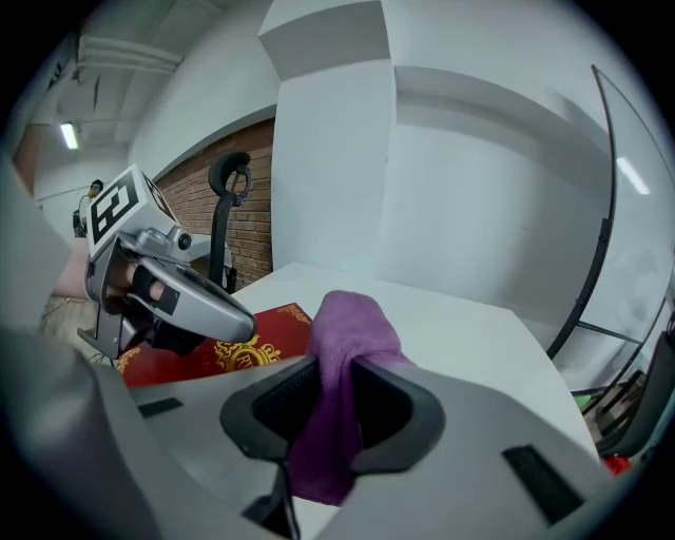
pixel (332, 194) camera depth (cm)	46.1
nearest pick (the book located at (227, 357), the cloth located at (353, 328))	cloth
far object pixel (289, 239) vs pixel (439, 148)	pixel (289, 239)
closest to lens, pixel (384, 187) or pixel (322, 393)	pixel (322, 393)
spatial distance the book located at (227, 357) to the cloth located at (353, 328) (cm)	15.3
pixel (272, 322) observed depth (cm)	21.1
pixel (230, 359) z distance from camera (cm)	14.7
